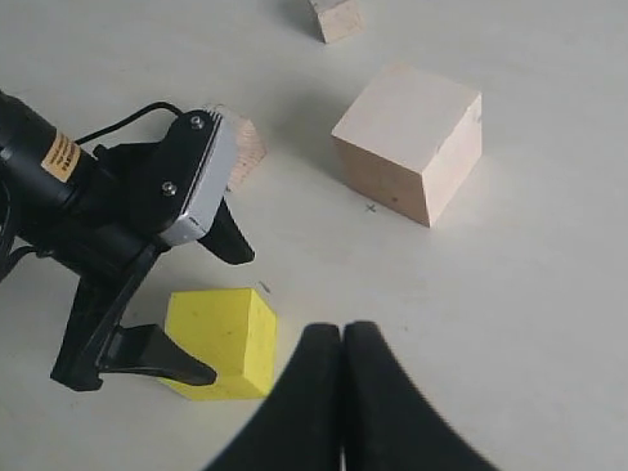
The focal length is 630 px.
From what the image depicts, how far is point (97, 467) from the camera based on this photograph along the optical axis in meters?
0.468

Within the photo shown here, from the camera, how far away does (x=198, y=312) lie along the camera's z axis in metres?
0.438

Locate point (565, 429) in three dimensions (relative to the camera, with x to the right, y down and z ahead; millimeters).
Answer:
(159, 122, 408)

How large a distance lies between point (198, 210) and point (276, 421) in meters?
0.246

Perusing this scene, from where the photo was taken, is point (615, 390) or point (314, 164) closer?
point (615, 390)

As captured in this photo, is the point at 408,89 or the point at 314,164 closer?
the point at 408,89

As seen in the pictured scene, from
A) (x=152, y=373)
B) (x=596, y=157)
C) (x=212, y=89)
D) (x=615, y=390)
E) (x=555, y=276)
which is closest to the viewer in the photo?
(x=152, y=373)

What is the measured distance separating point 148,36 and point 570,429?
1.799 feet

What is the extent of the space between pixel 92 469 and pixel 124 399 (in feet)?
0.162

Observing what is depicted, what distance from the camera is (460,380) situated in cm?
43.7

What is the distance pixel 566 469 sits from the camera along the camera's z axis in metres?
0.398

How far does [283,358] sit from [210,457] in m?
0.082

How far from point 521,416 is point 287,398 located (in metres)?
0.368

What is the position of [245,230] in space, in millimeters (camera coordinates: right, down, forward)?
(-58, -4, 533)

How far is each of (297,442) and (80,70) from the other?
0.676 meters

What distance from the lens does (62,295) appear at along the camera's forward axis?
0.545m

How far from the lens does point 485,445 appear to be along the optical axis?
1.361 ft

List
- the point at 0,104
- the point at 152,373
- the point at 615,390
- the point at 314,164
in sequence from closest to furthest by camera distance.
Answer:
the point at 0,104, the point at 152,373, the point at 615,390, the point at 314,164

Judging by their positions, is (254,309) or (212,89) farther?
(212,89)

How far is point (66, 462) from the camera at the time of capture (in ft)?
1.559

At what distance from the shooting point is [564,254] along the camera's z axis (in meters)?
0.461

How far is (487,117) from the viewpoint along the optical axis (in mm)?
531

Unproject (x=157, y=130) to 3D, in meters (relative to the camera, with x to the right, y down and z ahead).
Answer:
(-0.150, -0.101, 0.609)
